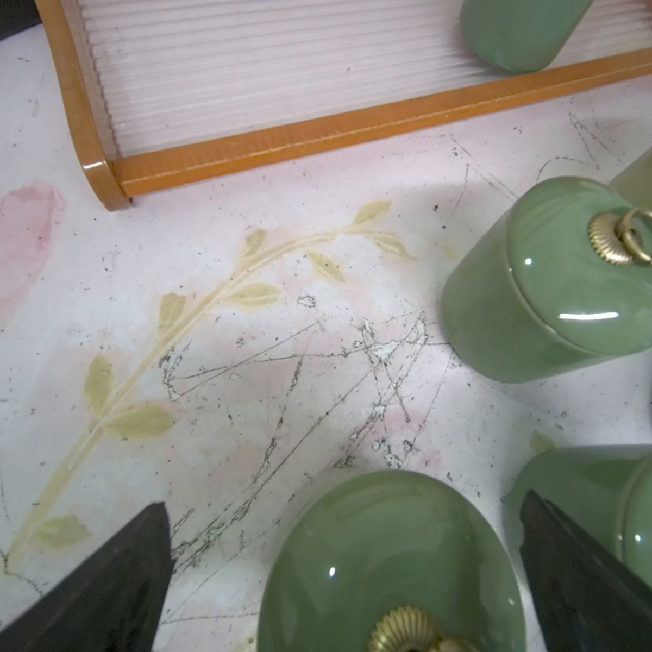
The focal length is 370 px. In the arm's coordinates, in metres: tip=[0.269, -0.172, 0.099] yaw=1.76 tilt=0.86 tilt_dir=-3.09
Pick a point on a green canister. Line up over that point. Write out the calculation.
Green canister: at (391, 564)
Going straight down, the gripper lands at: (346, 520)
Gap right in the image ≈ 0.011 m
Gap up in the image ≈ -0.009 m
Image right, in the arm's axes = (cos(yaw), sin(yaw)) = (cos(1.76), sin(1.76)) = (-0.188, 0.982)
Image up, in the arm's axes = (-sin(yaw), cos(yaw)) = (-0.982, -0.188)
Move = gap right × image right + gap up × image up = 0.011 × (-0.188, 0.982) + (-0.009) × (-0.982, -0.188) = (0.007, 0.012) m
New position = tip + move = (0.269, -0.172) + (0.007, 0.012) = (0.276, -0.160) m
Length of the move = √(0.007² + 0.012²) = 0.014 m
Already lined up (within 0.02 m)? 0.014 < 0.02, so yes
